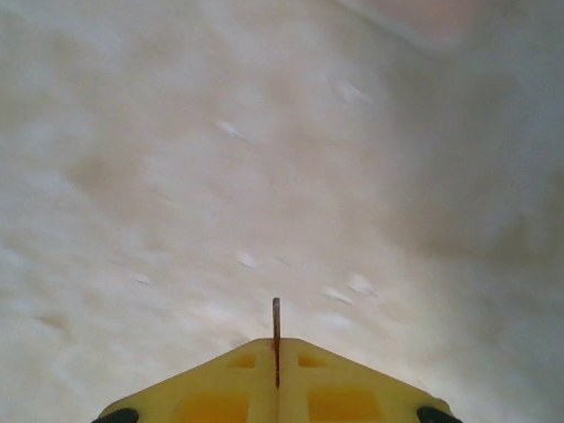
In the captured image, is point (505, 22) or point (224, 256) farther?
point (224, 256)

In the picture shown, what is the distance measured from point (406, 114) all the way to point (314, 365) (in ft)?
0.349

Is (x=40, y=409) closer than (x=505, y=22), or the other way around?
(x=505, y=22)

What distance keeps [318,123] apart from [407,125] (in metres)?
0.033

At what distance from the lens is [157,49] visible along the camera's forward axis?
193 mm

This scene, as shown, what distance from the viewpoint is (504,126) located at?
14.6cm

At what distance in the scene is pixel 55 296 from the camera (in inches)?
8.72

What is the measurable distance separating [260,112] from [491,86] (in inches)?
3.35

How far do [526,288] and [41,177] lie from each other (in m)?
0.223

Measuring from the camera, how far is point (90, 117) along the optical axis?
20.9cm

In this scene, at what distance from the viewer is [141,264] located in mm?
201

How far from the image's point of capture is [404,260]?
0.524ft

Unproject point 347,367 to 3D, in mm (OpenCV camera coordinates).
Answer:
(12, 27, 78)

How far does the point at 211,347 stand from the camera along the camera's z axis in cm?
19.0

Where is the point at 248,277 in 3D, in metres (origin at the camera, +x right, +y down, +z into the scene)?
(-0.014, 0.027, 0.182)

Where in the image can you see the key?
(275, 327)

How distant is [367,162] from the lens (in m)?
0.163
